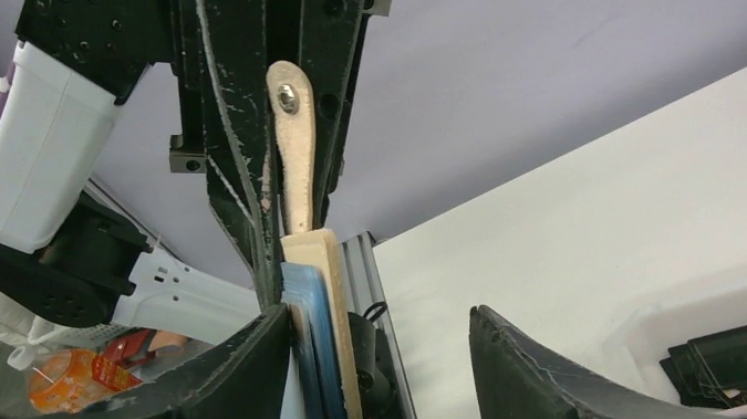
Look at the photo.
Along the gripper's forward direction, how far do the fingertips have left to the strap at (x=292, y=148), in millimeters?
Approximately 54 millimeters
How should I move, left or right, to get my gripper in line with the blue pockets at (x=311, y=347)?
Left
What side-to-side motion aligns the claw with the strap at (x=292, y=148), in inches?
1.2 inches left
